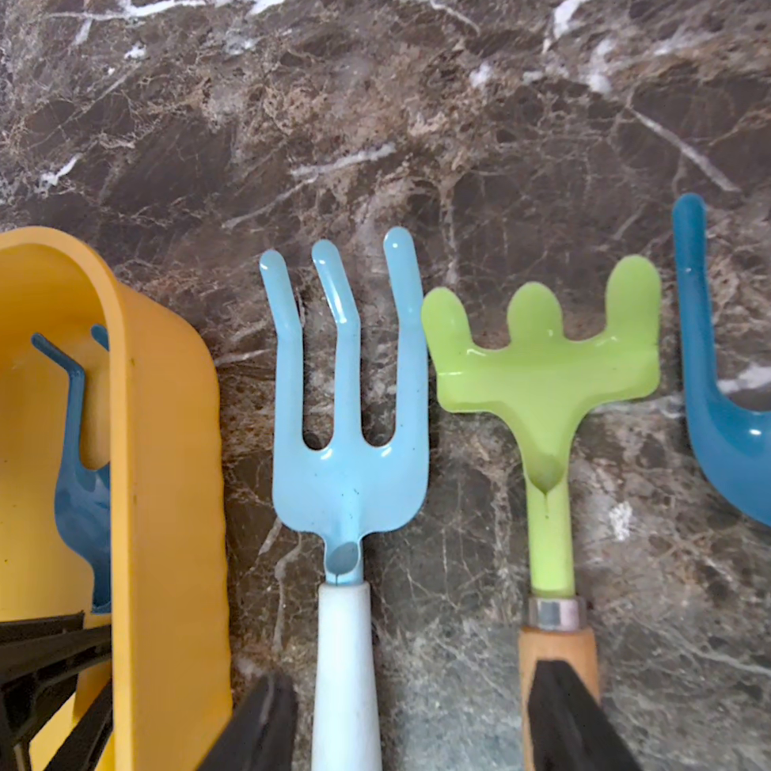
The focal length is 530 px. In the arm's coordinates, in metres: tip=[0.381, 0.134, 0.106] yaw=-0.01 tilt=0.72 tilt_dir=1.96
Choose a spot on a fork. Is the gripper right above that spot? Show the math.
Fork: at (348, 491)
Spot straight below the gripper: (487, 613)
Gap right in the picture ≈ -0.047 m
Gap up in the picture ≈ 0.039 m
Picture right, in the arm's axes = (cos(yaw), sin(yaw)) = (cos(-0.01), sin(-0.01)) = (1.000, -0.010)
Picture up, in the arm's axes = (-sin(yaw), cos(yaw)) = (0.010, 1.000)
Move = gap right × picture right + gap up × picture up = -0.047 × (1.000, -0.010) + 0.039 × (0.010, 1.000) = (-0.047, 0.039) m
New position = tip + move = (0.381, 0.134) + (-0.047, 0.039) = (0.334, 0.173) m
Length of the move = √((-0.047)² + 0.039²) = 0.061 m
Lined up (within 0.02 m)? 0.061 ≥ 0.02, so no
